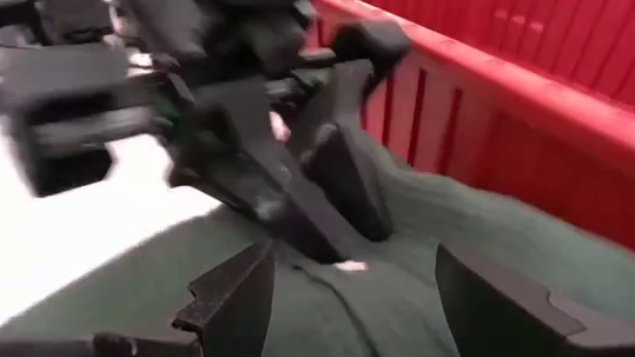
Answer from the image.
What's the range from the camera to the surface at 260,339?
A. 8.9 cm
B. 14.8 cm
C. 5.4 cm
A. 8.9 cm
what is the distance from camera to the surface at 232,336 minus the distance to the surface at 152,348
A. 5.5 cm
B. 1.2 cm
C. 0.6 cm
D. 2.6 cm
D. 2.6 cm
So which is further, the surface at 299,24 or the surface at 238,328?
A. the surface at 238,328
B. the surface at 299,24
B. the surface at 299,24
